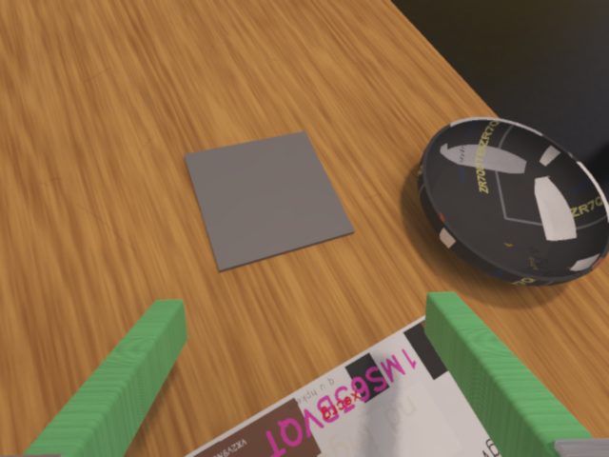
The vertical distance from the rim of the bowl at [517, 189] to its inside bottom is 2.1 cm.
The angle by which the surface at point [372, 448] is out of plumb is 90 degrees.
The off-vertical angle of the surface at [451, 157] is 53 degrees.
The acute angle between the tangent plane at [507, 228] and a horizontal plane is 0 degrees.
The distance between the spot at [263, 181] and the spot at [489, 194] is 12.8 cm.
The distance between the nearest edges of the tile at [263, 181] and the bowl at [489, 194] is 3.5 cm.
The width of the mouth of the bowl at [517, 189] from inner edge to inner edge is 9.5 cm.
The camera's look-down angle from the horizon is 59 degrees.
